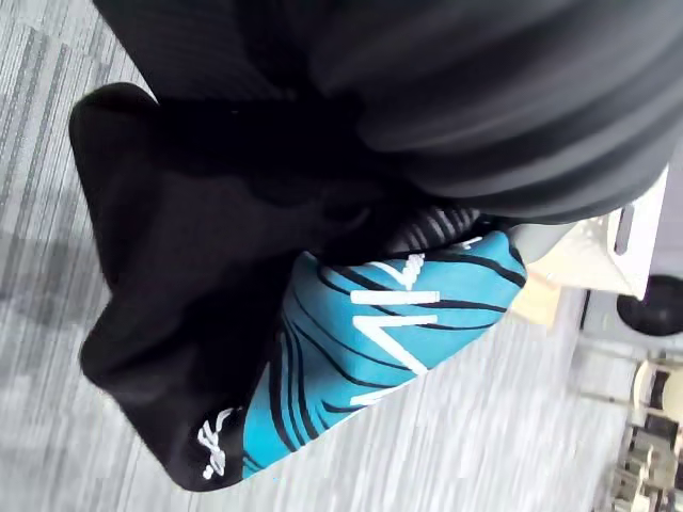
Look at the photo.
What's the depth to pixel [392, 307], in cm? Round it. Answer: 7 cm.
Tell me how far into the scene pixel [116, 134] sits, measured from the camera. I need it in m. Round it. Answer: 0.08 m.
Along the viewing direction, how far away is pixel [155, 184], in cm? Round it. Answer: 8 cm.
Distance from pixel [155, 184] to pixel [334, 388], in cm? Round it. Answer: 6 cm.
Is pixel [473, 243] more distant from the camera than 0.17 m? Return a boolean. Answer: False
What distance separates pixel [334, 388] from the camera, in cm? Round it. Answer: 7 cm.
